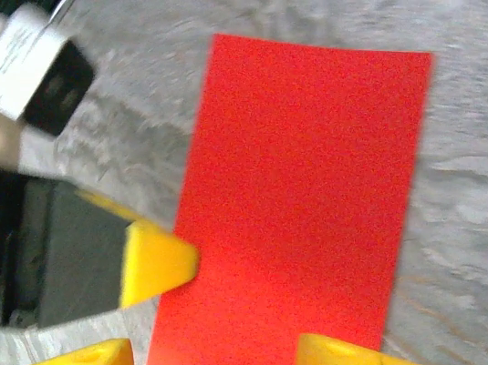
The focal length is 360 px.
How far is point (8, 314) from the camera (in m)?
0.147
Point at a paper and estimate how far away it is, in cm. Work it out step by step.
Position in the image: (299, 172)
Opposite edges: (176, 222), (395, 266)
Span in the image = sqrt((395 - 176)^2 + (266 - 222)^2) = 223 px
Physical span: about 10.3 cm
Depth = focal length * physical span / span in the image = 360 * 10.3 / 223 = 16.6 cm
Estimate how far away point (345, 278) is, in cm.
15.8
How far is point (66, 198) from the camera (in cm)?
14.0
